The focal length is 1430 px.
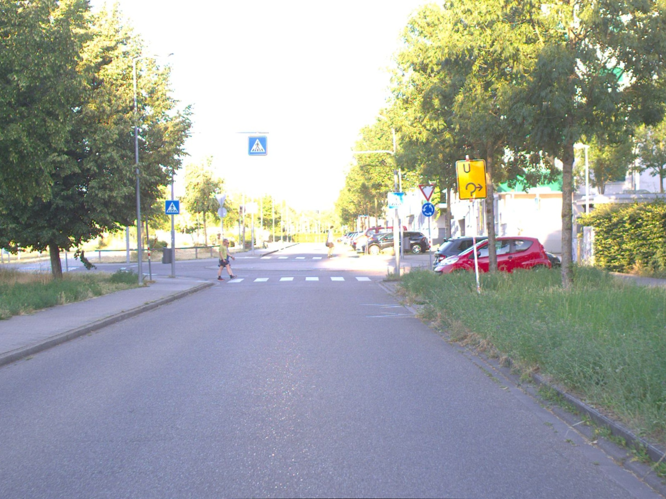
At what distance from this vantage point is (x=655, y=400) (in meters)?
11.1

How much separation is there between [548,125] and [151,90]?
2168 cm

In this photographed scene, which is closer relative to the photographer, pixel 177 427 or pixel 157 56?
pixel 177 427

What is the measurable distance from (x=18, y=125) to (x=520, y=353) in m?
14.5

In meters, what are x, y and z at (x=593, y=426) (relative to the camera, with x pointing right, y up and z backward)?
(2.05, -1.39, -11.23)

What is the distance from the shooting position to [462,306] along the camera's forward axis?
22.9 m

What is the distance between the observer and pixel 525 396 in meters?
13.9

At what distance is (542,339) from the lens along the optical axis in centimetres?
1476

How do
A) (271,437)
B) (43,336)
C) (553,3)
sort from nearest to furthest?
(271,437) → (43,336) → (553,3)

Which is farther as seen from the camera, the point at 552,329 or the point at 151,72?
the point at 151,72

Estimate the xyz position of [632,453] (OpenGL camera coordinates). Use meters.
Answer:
(2.07, -1.40, -9.83)

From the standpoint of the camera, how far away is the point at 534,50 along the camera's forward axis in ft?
81.7

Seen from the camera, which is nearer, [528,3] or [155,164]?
[528,3]

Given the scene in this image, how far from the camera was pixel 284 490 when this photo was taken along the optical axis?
860 centimetres

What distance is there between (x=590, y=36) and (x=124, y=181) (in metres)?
21.2

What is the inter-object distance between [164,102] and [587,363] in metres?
35.3

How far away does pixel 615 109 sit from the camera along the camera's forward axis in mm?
24025

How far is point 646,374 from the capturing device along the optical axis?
10805 mm

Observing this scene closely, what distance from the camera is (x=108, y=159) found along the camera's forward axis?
44.5m

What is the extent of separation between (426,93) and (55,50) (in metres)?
12.8

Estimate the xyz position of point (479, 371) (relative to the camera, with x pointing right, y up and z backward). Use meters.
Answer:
(1.69, -1.40, -16.48)

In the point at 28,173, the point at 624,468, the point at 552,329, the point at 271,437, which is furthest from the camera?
the point at 28,173

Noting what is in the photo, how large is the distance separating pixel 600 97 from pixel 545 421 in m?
14.4
